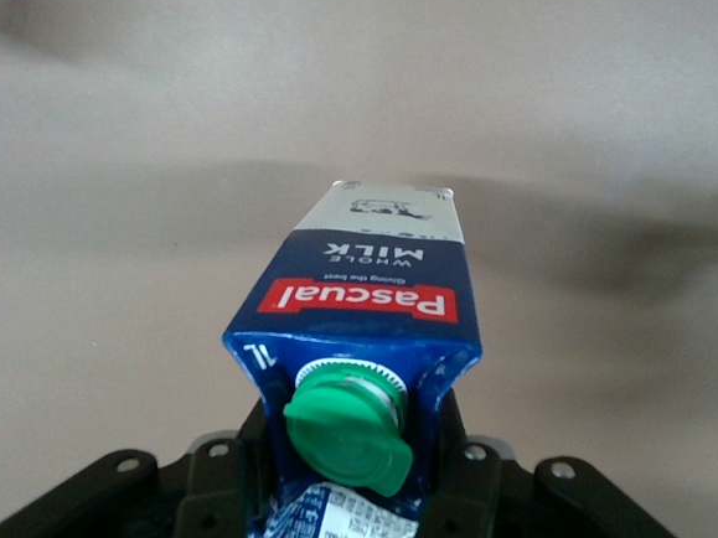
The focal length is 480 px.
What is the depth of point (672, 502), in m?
0.581
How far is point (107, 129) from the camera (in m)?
0.459
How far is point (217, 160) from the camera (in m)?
0.467
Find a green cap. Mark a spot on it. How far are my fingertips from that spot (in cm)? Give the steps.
Where the fingertips would meet: pixel (359, 427), depth: about 16.4 cm
Green cap: pixel (345, 410), depth: about 12.2 cm
Forward = object depth - fingertip depth = 12.2 - 16.4 = -4.2 cm
Right of the fingertips: about -0.1 cm
Down from the fingertips: about -2.0 cm
Distance = sqrt(forward^2 + right^2 + down^2) = sqrt((-4.2)^2 + (-0.1)^2 + (-2.0)^2) = 4.7 cm
